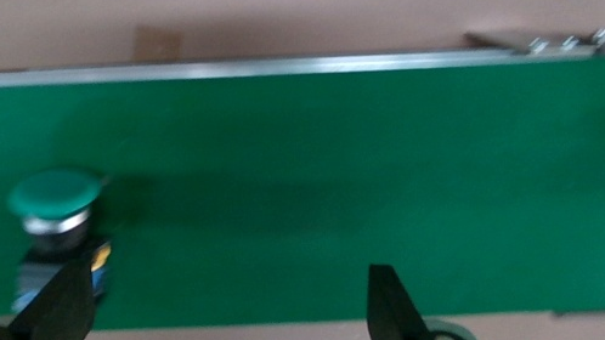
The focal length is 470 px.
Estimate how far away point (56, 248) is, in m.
0.225
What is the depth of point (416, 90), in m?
0.226
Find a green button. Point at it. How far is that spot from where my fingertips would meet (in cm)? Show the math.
Where the fingertips would meet: pixel (234, 276), depth ≈ 16.4 cm
Green button: pixel (58, 193), depth ≈ 22.7 cm
Ahead = object depth − fingertip depth = 22.7 − 16.4 = 6.3 cm
Right of the fingertips ≈ -8.9 cm
Down from the fingertips ≈ -1.7 cm
Total distance = √(ahead² + right² + down²) = √(6.3² + (-8.9)² + (-1.7)²) = 11.0 cm
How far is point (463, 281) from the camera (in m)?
0.258
